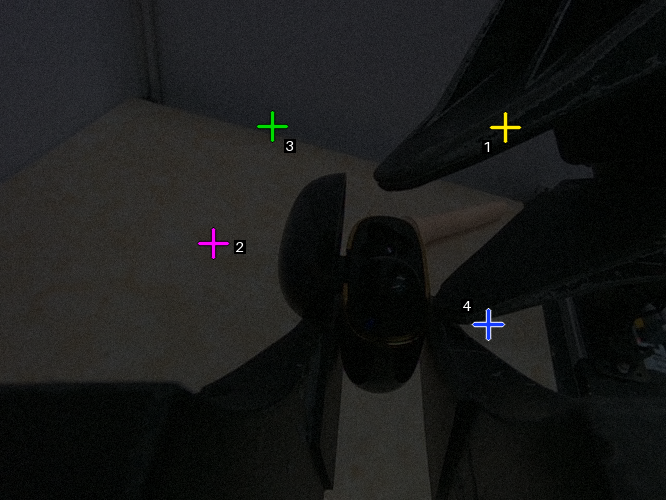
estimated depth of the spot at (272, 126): 85.3cm.
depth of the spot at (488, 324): 53.7cm.
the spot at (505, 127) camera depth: 9.3cm.
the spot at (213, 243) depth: 57.4cm.
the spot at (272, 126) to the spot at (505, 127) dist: 80.0cm.
